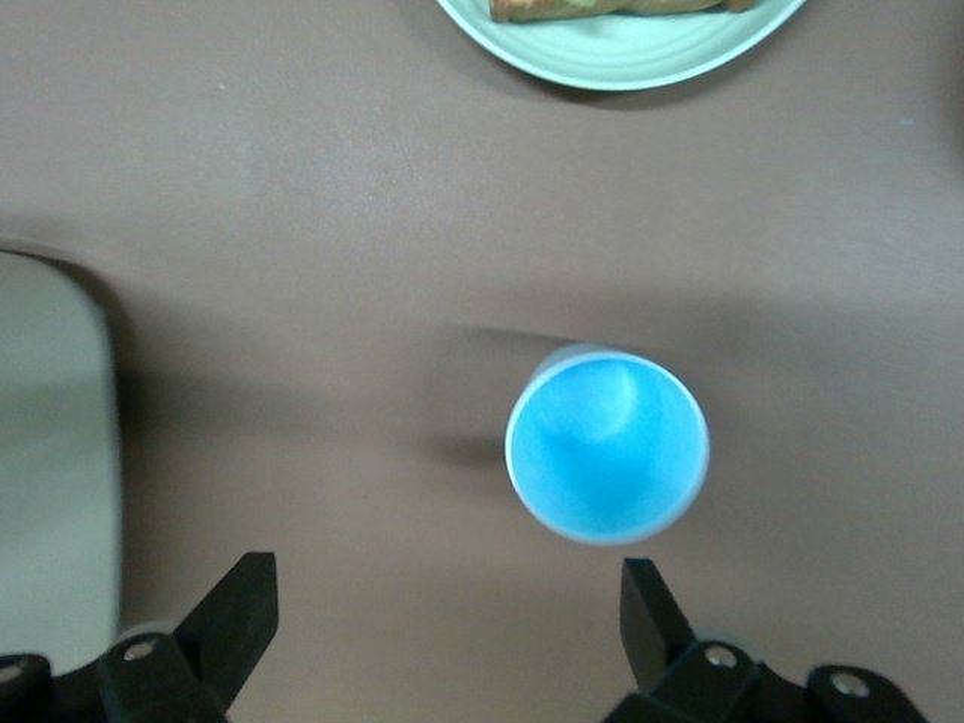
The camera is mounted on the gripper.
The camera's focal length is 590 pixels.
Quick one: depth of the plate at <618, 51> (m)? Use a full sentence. Measured from the camera, the plate at <618, 51> is 0.262 m away.
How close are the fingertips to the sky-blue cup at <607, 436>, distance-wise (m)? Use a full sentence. The distance separating the sky-blue cup at <607, 436> from the fingertips is 0.158 m.
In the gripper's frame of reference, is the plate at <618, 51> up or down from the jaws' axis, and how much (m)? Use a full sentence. To line the gripper up with the plate at <618, 51> in its own frame, it must move 0.196 m up.
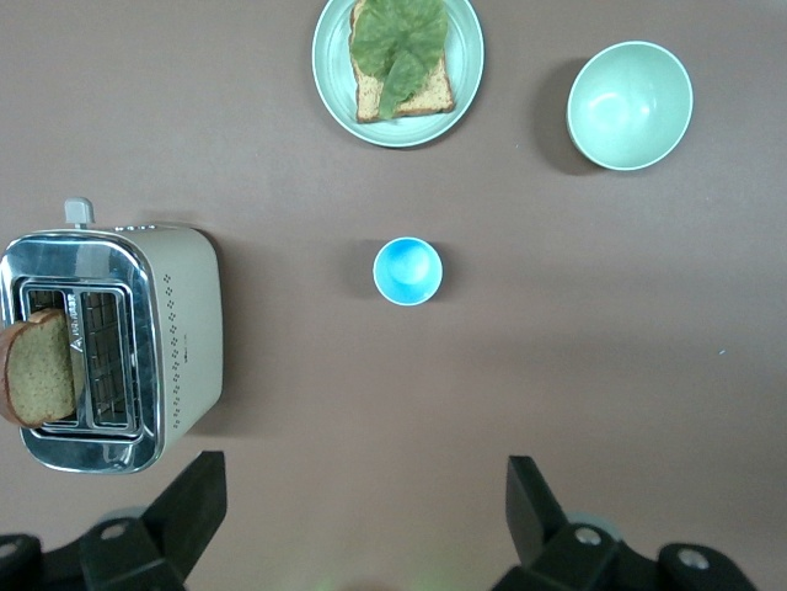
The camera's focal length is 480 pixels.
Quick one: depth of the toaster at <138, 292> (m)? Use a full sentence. Measured from the camera, the toaster at <138, 292> is 0.453 m away.
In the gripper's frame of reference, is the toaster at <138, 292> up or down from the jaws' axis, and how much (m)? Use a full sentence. To line the gripper up with the toaster at <138, 292> in its own frame, it must move 0.045 m up.
